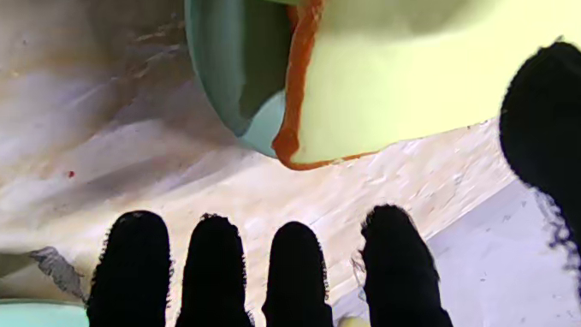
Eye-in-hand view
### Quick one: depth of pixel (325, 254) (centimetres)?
roughly 35 cm

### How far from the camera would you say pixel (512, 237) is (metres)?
roughly 0.53 m

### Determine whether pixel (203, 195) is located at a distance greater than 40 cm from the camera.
no

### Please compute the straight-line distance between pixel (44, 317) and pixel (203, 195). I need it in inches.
roughly 3 in

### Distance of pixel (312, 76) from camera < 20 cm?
yes

